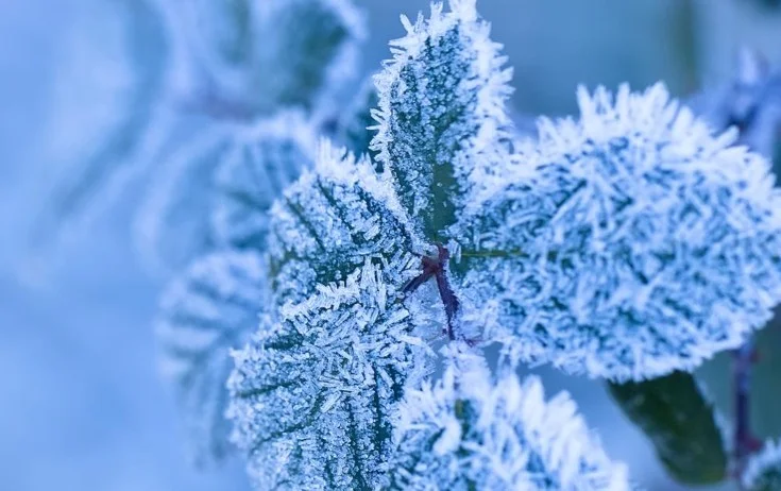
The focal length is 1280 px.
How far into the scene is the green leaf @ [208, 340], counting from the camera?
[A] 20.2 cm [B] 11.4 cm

A

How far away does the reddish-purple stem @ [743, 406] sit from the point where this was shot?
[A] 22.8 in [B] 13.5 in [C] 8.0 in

C

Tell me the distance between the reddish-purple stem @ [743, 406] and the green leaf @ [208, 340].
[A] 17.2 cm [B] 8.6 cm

B

